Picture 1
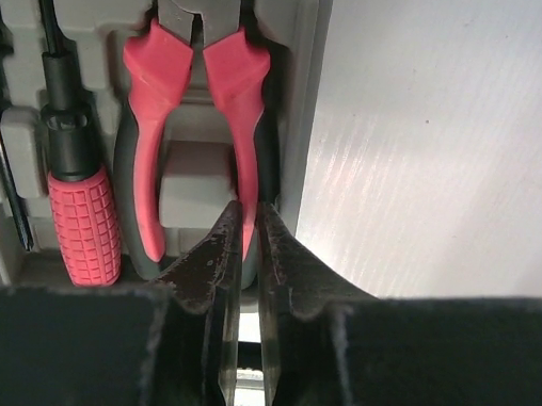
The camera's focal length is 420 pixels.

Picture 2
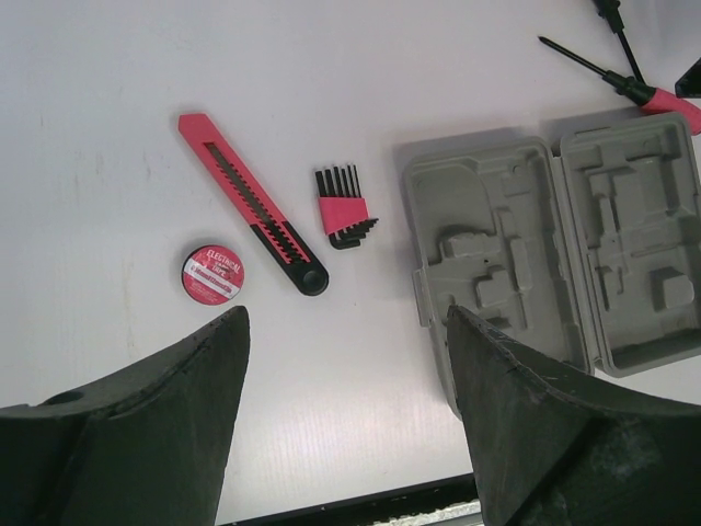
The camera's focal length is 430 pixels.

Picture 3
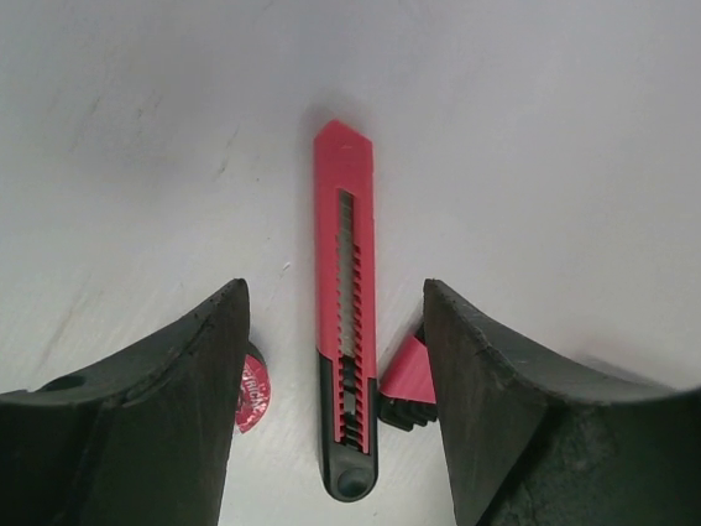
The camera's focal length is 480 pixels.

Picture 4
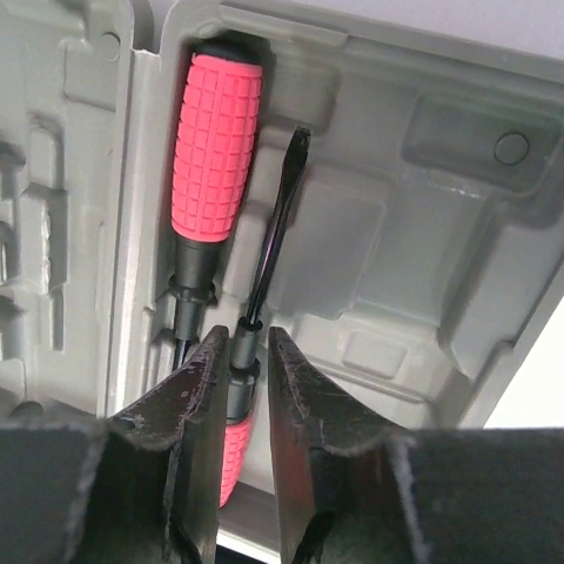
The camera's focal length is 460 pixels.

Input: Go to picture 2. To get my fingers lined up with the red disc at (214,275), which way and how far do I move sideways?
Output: It's 0.095 m to the left.
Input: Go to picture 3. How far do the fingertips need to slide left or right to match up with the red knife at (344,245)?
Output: 0.003 m to the right, more or less.
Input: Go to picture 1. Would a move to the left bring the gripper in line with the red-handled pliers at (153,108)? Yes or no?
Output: Yes.
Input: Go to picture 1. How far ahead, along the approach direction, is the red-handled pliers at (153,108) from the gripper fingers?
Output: About 0.013 m along the axis.
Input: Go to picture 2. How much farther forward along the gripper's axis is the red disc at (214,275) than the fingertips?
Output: I'd say 0.105 m.
